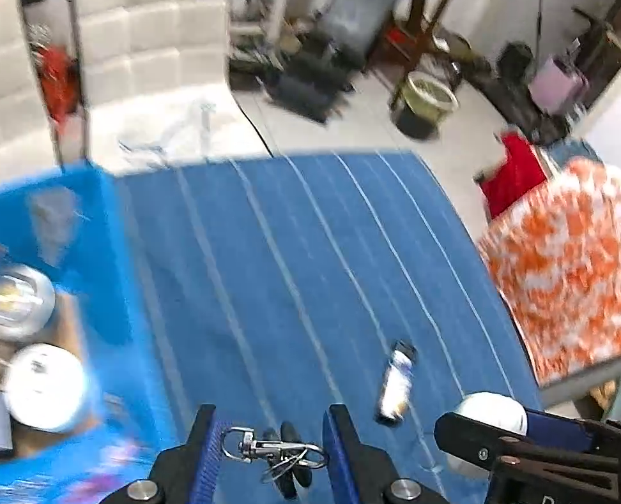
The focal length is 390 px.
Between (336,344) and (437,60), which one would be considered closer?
(336,344)

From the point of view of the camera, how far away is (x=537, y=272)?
772 mm

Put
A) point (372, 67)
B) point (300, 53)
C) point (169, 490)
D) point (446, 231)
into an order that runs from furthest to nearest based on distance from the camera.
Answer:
point (372, 67), point (300, 53), point (446, 231), point (169, 490)

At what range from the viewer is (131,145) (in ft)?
2.742

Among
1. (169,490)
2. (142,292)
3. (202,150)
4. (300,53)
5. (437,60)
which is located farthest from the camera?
(437,60)

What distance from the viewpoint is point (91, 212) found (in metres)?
0.285

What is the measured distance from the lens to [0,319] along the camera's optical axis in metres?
0.238

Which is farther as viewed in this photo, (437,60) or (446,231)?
(437,60)

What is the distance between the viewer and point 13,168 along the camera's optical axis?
2.430 ft

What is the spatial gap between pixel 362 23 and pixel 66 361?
68.92 inches

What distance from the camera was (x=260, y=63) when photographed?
168.4 centimetres

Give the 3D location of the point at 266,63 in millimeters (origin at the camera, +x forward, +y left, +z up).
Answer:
(1686, 182, 893)

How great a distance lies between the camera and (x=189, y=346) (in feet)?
1.120

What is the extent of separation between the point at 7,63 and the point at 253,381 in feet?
3.016

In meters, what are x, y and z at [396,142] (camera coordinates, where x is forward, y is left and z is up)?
(1.790, -0.410, 0.526)

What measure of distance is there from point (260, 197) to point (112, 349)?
24.8 centimetres

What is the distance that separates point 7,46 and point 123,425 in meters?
0.902

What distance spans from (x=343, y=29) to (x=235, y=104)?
868 mm

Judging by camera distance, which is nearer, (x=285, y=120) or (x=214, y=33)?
(x=214, y=33)

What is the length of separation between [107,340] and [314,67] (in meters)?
1.534

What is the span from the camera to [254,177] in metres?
0.467

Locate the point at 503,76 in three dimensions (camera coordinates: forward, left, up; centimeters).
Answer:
(253.9, -148.5, 138.5)

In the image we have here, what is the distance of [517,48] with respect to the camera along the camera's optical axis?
237.5 centimetres
